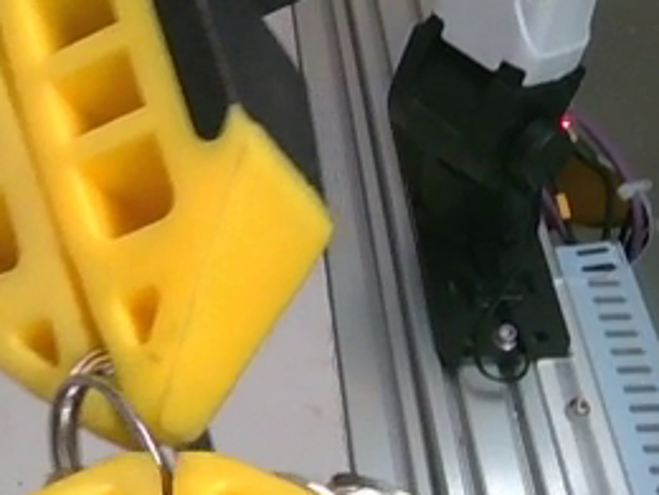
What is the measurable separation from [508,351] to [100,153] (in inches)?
18.73

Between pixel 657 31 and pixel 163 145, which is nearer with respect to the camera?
pixel 163 145

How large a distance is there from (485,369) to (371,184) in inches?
5.56

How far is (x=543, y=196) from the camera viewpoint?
2.081 feet

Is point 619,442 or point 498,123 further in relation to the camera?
point 619,442

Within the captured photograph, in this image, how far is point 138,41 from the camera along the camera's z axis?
112 mm

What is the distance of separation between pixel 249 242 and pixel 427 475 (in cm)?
44.0

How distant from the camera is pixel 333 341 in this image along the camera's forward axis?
0.575 meters

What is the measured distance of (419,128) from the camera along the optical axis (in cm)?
52.6

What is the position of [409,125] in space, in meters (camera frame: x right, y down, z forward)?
(0.040, -0.064, 0.529)

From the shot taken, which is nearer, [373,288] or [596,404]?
[596,404]

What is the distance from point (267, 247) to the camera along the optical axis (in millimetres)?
120

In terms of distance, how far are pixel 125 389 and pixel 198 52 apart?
0.039m

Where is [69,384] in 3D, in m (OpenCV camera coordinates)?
(-0.030, 0.016, 0.113)

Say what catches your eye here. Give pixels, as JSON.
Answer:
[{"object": "wire arch", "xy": [100, 407]}]

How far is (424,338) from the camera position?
58.1 cm

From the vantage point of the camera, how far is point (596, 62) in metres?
0.714

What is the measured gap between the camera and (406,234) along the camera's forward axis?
24.51 inches
